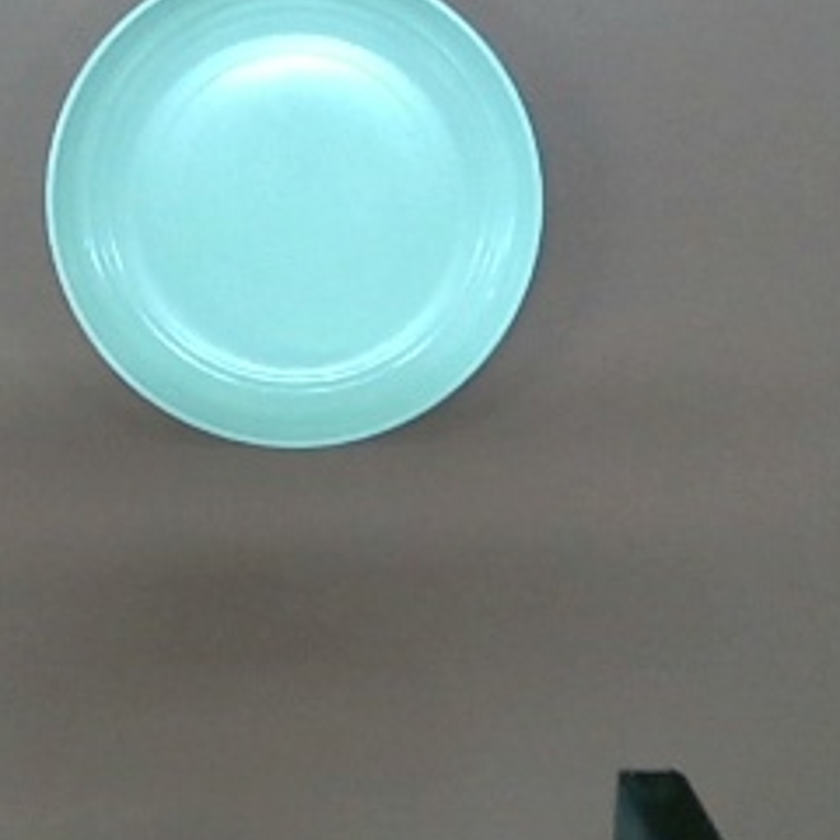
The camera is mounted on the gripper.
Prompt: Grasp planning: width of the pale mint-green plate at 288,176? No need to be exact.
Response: About 0.20 m.

